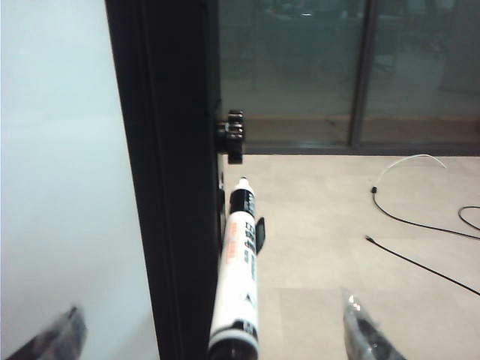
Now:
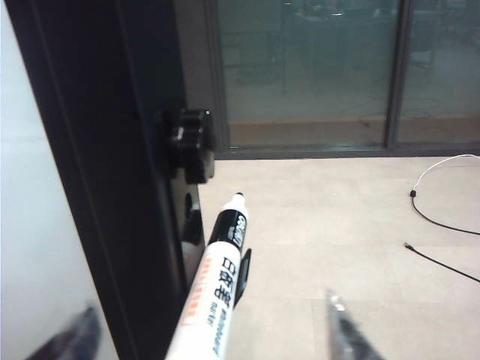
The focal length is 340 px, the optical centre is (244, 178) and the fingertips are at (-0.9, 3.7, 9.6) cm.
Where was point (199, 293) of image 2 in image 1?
[234, 244]
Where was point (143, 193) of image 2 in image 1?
[202, 168]
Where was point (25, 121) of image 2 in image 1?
[109, 112]
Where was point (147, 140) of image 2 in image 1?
[210, 131]
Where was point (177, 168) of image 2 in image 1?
[218, 153]
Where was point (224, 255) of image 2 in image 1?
[245, 220]
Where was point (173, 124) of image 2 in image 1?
[219, 120]
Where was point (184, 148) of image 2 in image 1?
[231, 137]
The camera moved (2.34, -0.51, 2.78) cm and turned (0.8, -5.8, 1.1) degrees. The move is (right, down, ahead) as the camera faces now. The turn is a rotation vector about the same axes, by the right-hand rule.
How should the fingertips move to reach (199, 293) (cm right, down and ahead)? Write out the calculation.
In image 1: (234, 244)
Lens distortion: small
With the camera's turn undone = (234, 244) rotated by (-0.8, 5.8, -1.1) degrees = (270, 249)
Shift in x = 270 - 199 = 71 px
Pixels from centre = 270 - 244 = 26 px
Depth = (focal length * move right - pixels from centre * move ahead) / shift = (340 * 2.34 - 26 * 2.78) / 71 = (795.6 - 72.28) / 71 = 723.32 / 71 = 10.2 cm
Right of the camera = (x - centre x) * depth / focal length = (199 - 244) * 10.2 / 340 = -1.3 cm
Down from the camera = (y - centre y) * depth / focal length = (293 - 178) * 10.2 / 340 = 3.5 cm
Offset = (right, down, depth) - fingertips = (-1.3, 3.5, 10.2) - (-0.9, 3.7, 9.6) = (-0.4, -0.2, 0.6) cm
Between the fingers? maybe
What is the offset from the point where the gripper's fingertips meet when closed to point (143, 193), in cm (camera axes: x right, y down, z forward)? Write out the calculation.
In image 1: (202, 168)
Lens distortion: small
With the camera's turn undone = (202, 168) rotated by (-0.8, 5.8, -1.1) degrees = (236, 173)
Shift in x = 236 - 143 = 93 px
Pixels from centre = 236 - 244 = -8 px
Depth = (focal length * move right - pixels from centre * move ahead) / shift = (340 * 2.34 - (-8) * 2.78) / 93 = (795.6 - (-22.24)) / 93 = 817.84 / 93 = 8.8 cm
Right of the camera = (x - centre x) * depth / focal length = (143 - 244) * 8.8 / 340 = -2.6 cm
Down from the camera = (y - centre y) * depth / focal length = (193 - 178) * 8.8 / 340 = 0.4 cm
Offset = (right, down, depth) - fingertips = (-2.6, 0.4, 8.8) - (-0.9, 3.7, 9.6) = (-1.7, -3.3, -0.8) cm
Between the fingers? no
